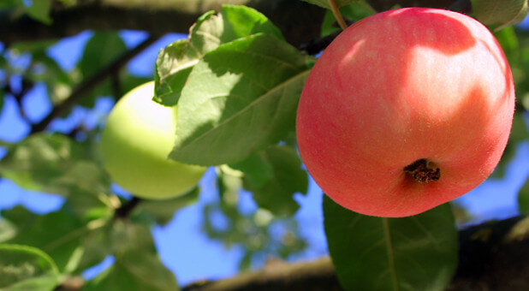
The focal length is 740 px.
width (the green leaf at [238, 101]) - 4.2 cm
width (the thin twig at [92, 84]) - 0.7 cm
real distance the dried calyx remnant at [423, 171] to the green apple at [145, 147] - 17.7 cm
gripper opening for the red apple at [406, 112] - 7.1 cm
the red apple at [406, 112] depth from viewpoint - 22.2 cm
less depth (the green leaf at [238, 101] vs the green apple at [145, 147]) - The green leaf
